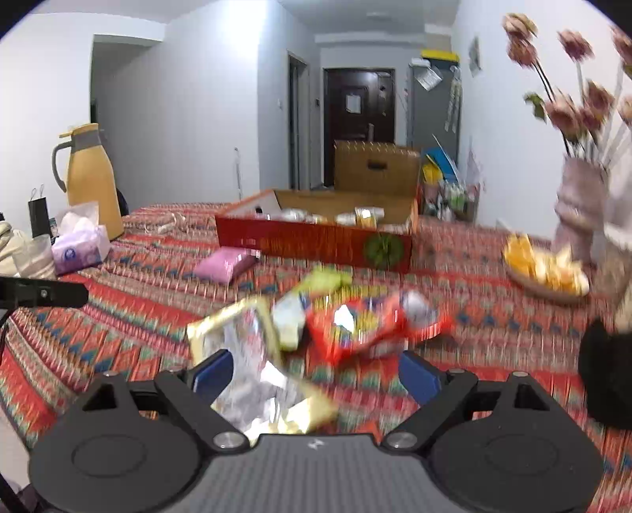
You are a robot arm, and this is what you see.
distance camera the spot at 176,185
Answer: 3.042 m
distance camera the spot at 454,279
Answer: 0.398 m
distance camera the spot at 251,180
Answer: 2.785 m
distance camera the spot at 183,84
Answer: 2.408 m
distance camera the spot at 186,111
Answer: 2.562 m
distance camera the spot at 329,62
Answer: 3.682 m
